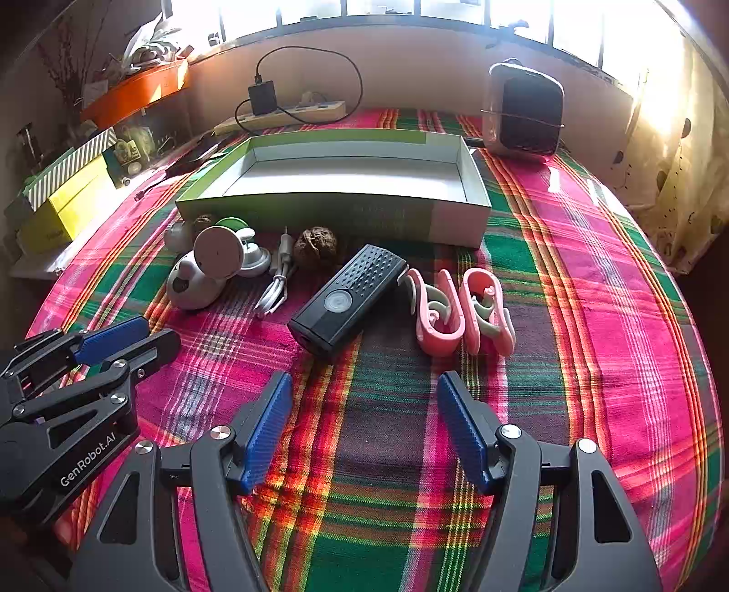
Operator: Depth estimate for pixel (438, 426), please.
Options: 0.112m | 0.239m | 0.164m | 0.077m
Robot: 0.112m
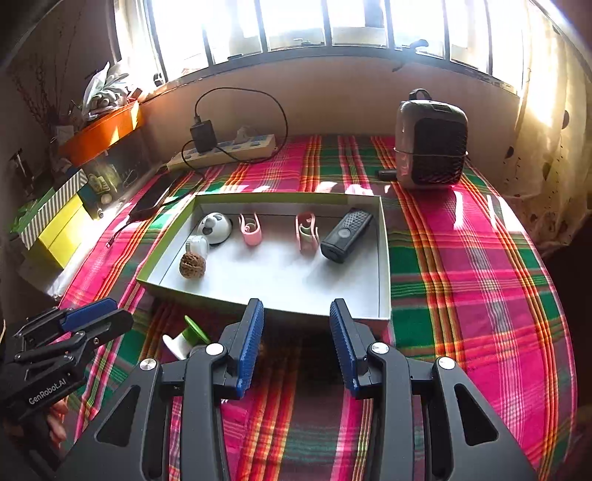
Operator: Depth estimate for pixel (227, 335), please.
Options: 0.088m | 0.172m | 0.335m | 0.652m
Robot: 0.088m
